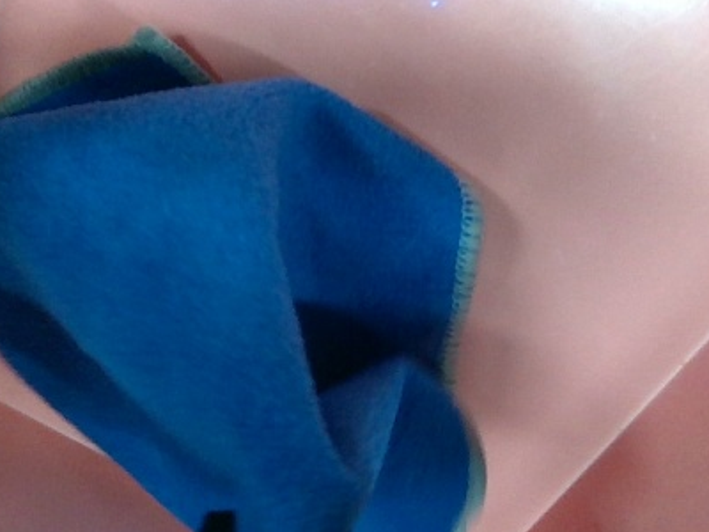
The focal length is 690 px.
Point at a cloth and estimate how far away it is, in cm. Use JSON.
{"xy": [194, 295], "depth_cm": 14.4}
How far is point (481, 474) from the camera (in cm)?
22.4
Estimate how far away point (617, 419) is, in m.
0.210
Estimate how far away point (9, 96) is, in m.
0.197
